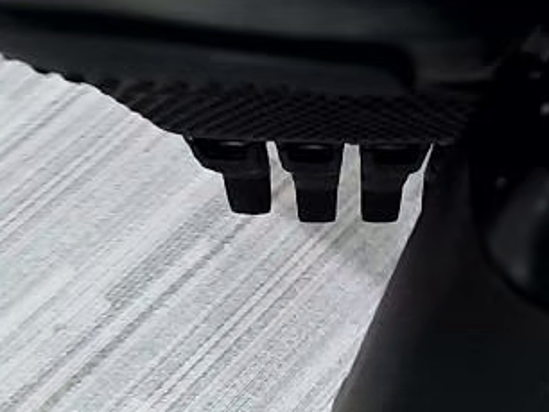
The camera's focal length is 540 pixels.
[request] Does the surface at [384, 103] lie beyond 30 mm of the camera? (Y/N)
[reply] Y
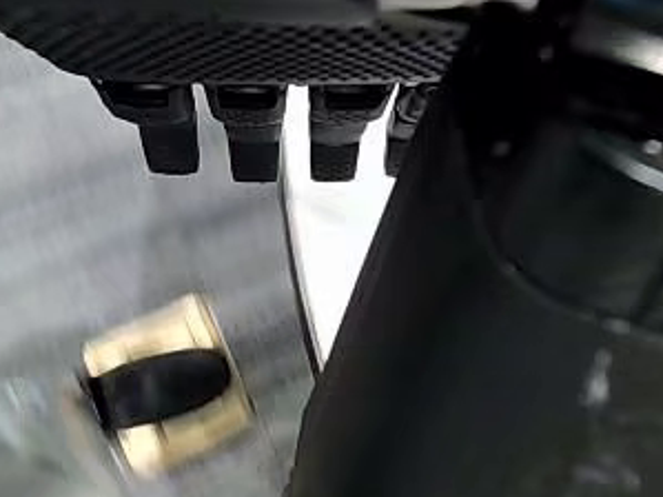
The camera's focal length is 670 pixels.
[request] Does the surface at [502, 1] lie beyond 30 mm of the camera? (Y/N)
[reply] Y
